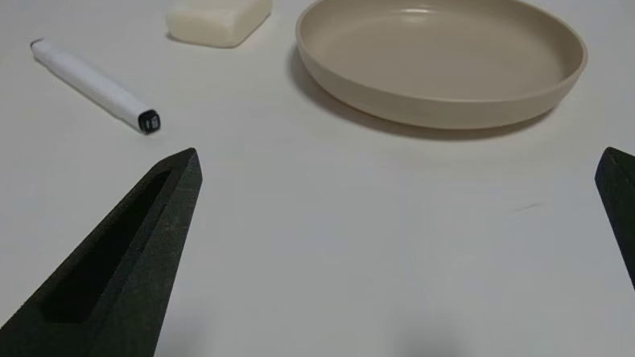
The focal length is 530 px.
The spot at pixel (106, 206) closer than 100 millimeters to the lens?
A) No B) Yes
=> A
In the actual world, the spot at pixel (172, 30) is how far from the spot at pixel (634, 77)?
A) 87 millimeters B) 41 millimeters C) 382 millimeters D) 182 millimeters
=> C
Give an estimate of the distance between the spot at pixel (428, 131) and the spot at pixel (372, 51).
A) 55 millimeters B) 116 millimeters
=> B
